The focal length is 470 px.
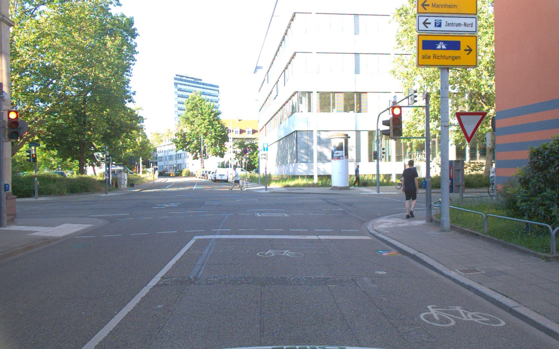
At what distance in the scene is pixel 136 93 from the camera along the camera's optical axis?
44253 mm

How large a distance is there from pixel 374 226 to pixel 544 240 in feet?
17.4

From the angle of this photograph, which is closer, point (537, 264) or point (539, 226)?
point (537, 264)

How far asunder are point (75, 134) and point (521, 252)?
146 feet

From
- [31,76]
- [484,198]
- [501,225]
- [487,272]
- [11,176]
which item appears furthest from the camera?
[31,76]

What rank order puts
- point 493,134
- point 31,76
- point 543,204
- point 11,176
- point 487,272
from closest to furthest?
point 487,272
point 543,204
point 11,176
point 493,134
point 31,76

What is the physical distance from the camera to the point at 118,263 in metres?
8.31

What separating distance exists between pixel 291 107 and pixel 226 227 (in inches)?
1520

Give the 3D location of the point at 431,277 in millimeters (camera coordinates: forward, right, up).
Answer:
(7227, 2266, -1551)

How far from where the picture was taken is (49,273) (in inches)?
302

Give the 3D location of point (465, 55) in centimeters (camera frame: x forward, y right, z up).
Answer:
(1120, 431, 265)

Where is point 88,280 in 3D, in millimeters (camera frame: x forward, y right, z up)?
(7071, -2948, -1561)

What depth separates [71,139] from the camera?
41714 mm

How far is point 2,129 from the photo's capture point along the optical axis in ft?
44.3

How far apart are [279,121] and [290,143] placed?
441 inches

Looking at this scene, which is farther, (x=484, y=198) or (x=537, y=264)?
(x=484, y=198)

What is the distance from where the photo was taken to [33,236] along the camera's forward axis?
12128 mm

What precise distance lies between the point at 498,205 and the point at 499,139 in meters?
6.49

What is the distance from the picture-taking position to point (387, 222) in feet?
46.4

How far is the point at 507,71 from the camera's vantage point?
16.6 m

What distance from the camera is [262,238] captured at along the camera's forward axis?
433 inches

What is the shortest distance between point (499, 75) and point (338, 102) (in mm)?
31002

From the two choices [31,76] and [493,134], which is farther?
[31,76]
